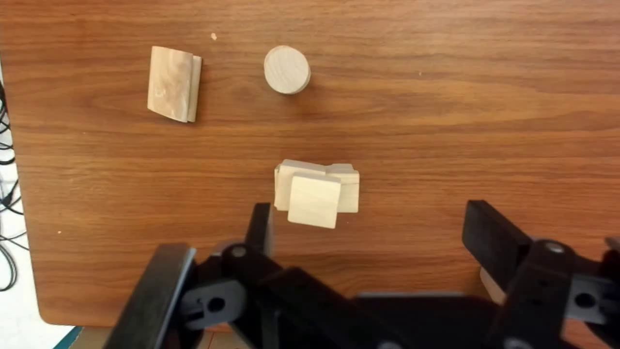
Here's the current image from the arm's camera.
Prompt: Ignore everything else; how wide is the square block at [315, 188] in mm? Leave out the unit.
Response: 32

Prompt: Checking: how far is the square block at [315, 188] from my camera right now in mm? Leave out the unit.
Response: 234

